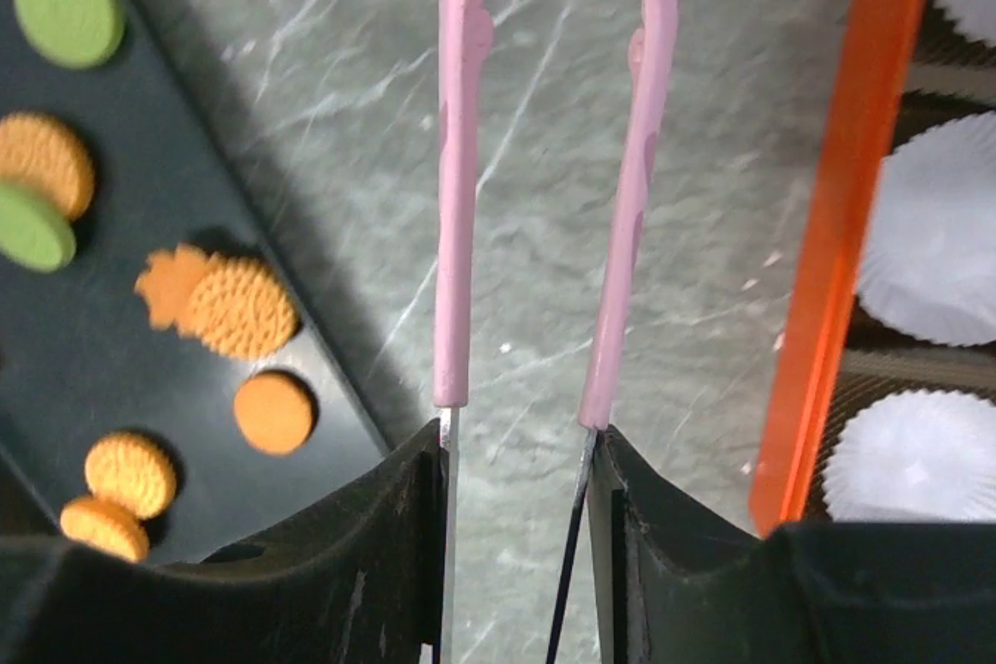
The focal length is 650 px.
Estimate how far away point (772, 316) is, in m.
0.296
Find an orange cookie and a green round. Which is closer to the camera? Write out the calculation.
Orange cookie: at (98, 522), depth ≈ 34.1 cm
Green round: at (24, 226), depth ≈ 29.7 cm
Compare the depths: 29.7 < 34.1
Answer: green round
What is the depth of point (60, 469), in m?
0.362
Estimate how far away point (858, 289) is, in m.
0.264
